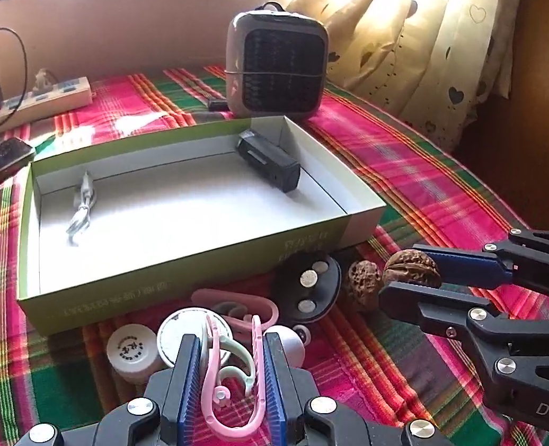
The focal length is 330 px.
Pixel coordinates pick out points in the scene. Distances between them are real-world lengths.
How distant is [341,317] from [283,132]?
19.7 cm

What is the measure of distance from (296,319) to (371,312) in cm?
5.8

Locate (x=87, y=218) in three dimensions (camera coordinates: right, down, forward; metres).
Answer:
(-0.136, -0.006, 0.212)

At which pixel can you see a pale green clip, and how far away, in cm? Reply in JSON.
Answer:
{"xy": [232, 361], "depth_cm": 11.0}

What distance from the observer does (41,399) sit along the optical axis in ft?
0.385

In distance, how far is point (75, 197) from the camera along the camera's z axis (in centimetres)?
22.3

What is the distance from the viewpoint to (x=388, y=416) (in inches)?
5.85

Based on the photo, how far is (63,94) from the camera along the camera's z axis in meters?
0.348

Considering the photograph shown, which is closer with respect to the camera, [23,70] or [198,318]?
[198,318]

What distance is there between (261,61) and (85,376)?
0.331m

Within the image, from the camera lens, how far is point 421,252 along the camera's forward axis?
14.8 centimetres

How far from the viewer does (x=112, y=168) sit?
0.251 m

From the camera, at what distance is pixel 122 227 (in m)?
0.214

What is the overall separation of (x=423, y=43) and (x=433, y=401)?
76.9cm

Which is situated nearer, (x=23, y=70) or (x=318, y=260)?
(x=318, y=260)

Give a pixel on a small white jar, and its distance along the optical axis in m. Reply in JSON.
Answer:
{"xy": [131, 350], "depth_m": 0.134}

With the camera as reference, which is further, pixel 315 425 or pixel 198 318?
pixel 198 318

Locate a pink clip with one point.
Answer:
(235, 425)

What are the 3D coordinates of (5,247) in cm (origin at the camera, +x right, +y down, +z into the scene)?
(-19.9, 1.2, 18.3)

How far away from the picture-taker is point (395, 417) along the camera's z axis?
14.8cm
